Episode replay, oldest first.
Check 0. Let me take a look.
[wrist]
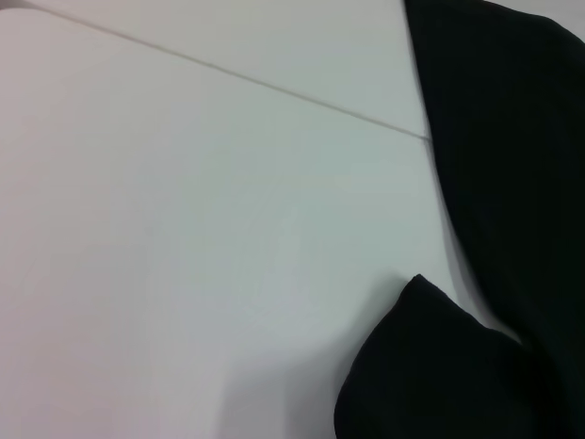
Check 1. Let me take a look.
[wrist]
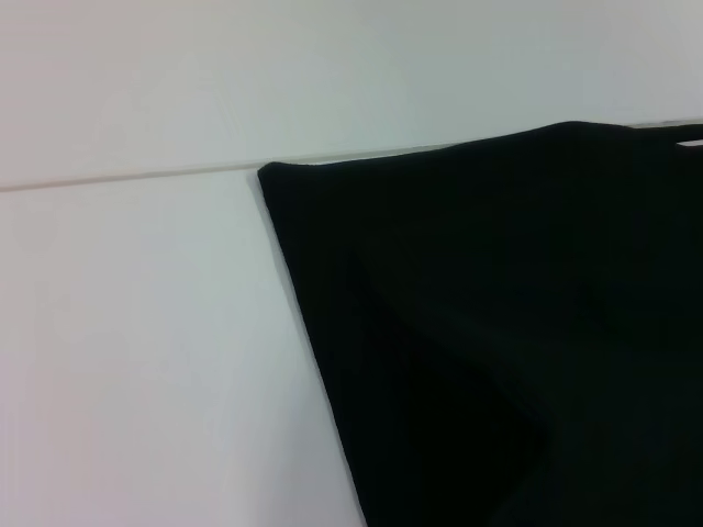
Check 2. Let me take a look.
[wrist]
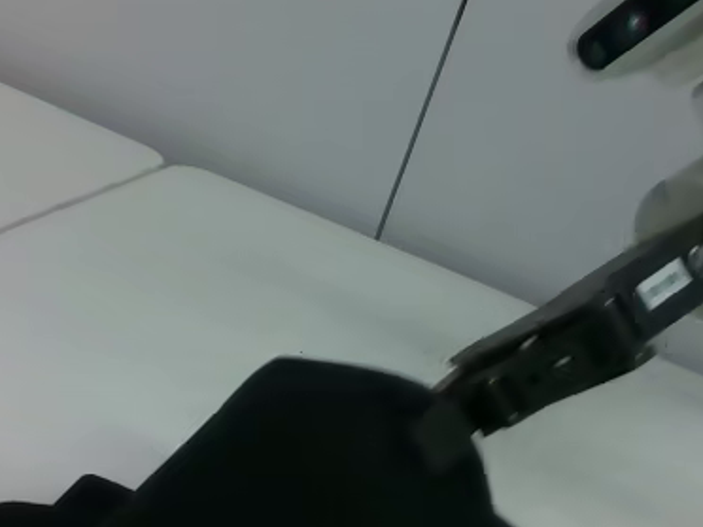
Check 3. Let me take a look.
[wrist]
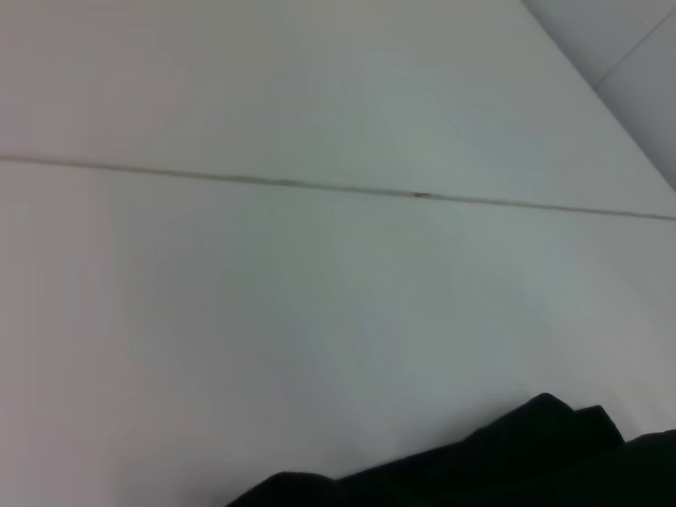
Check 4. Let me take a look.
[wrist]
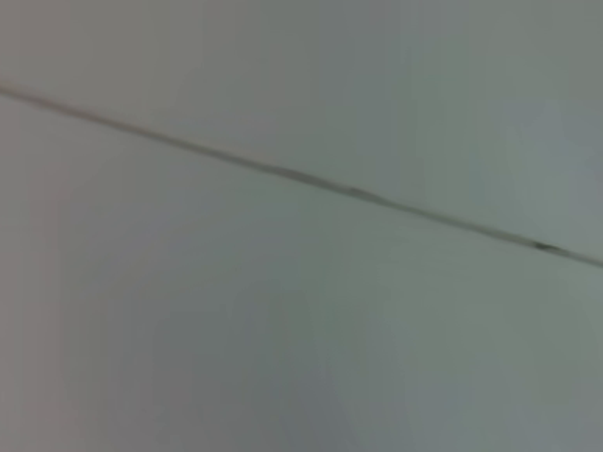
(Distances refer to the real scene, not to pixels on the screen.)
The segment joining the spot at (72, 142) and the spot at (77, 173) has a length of 0.011 m.
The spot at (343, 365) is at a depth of 0.289 m.
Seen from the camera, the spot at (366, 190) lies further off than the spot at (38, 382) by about 0.131 m.
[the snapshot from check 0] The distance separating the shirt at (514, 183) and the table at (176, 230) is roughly 0.248 m.
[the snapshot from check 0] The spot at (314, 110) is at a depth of 0.376 m.
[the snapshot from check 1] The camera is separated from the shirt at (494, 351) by 0.275 m.
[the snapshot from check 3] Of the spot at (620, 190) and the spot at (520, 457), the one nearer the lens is the spot at (520, 457).
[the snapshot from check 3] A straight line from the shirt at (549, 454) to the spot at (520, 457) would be 0.023 m long.
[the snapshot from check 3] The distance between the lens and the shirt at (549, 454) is 0.313 m.
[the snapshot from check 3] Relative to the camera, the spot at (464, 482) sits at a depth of 0.278 m.
